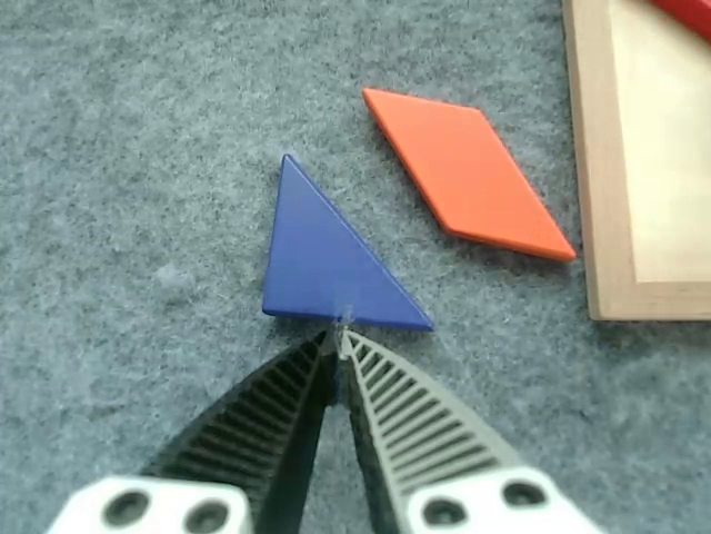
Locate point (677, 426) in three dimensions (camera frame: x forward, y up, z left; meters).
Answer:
(0.126, -0.040, -0.080)

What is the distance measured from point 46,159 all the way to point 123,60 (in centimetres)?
4.0

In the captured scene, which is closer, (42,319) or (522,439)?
(522,439)

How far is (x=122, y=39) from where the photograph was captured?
0.540 feet

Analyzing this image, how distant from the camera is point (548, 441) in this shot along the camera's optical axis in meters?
0.129

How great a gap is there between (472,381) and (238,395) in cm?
6.3

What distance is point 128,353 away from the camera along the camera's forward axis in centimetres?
14.5

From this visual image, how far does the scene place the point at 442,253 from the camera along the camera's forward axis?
140mm

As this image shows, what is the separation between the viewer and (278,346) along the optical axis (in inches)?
5.56

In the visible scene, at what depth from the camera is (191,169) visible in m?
0.153

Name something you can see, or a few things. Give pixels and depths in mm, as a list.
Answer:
- orange parallelogram (466,189): 133 mm

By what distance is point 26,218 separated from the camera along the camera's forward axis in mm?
158

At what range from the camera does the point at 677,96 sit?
13.8 centimetres

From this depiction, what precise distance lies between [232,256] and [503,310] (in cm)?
7.8

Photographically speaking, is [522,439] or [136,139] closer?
[522,439]

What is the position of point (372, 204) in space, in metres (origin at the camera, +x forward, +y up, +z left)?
(0.145, 0.018, -0.005)

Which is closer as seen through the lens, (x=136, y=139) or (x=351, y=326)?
(x=351, y=326)
